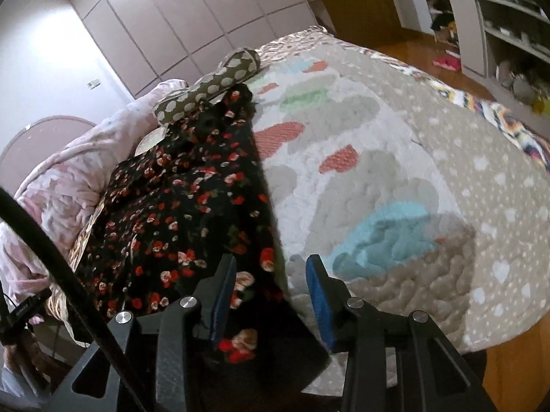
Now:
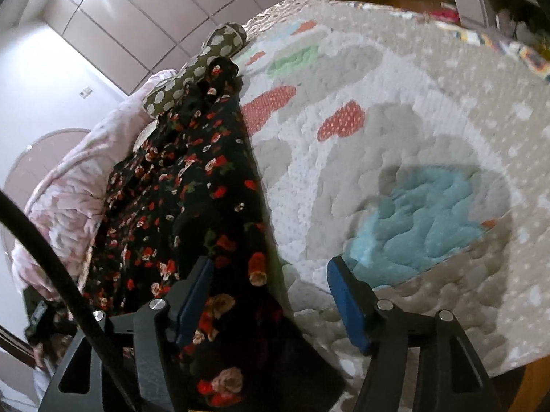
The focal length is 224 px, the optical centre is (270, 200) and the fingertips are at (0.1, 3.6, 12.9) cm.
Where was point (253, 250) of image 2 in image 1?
[264, 245]
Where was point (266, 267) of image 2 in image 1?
[273, 259]
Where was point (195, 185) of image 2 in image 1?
[217, 192]
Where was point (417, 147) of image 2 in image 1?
[394, 185]
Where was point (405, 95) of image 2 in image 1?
[391, 145]
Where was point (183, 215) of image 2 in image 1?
[210, 213]
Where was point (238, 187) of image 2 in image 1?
[253, 198]
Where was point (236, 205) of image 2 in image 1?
[252, 212]
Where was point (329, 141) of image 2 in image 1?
[328, 174]
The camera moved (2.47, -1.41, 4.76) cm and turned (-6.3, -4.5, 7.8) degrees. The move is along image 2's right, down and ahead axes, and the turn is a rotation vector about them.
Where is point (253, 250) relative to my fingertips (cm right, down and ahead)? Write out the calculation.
In image 1: (264, 245)
Lens distortion: small
Corrected for the turn = (264, 245) rotated by (6.3, 4.5, -7.8) degrees = (286, 219)
Shift in x = 286 - 253 = 33 px
Pixels from centre = 286 - 270 = 16 px
Depth = (focal length * move right - pixels from centre * move ahead) / shift = (224 * 2.47 - 16 * 4.76) / 33 = (553.28 - 76.16) / 33 = 477.12 / 33 = 14.5 cm
Right of the camera = (x - centre x) * depth / focal length = (253 - 270) * 14.5 / 224 = -1.1 cm
Down from the camera = (y - centre y) * depth / focal length = (250 - 200) * 14.5 / 224 = 3.2 cm
Offset = (right, down, depth) - fingertips = (-1.1, 3.2, 14.5) - (0.1, 3.6, 12.9) = (-1.2, -0.4, 1.6) cm
Between the fingers? no
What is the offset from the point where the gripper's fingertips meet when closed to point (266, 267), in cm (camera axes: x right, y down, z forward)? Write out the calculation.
In image 1: (273, 259)
Lens distortion: small
Corrected for the turn = (273, 259) rotated by (6.3, 4.5, -7.8) degrees = (297, 231)
Shift in y = 231 - 267 = -36 px
Pixels from centre = 231 - 200 = 31 px
Depth = (focal length * move down - pixels from centre * move ahead) / shift = (224 * (-1.41) - 31 * 4.76) / (-36) = (-315.84 - 147.56) / (-36) = -463.4 / (-36) = 12.9 cm
Right of the camera = (x - centre x) * depth / focal length = (266 - 270) * 12.9 / 224 = -0.2 cm
Down from the camera = (y - centre y) * depth / focal length = (267 - 200) * 12.9 / 224 = 3.9 cm
Offset = (right, down, depth) - fingertips = (-0.2, 3.9, 12.9) - (0.1, 3.6, 12.9) = (-0.3, 0.3, 0.0) cm
Between the fingers? yes
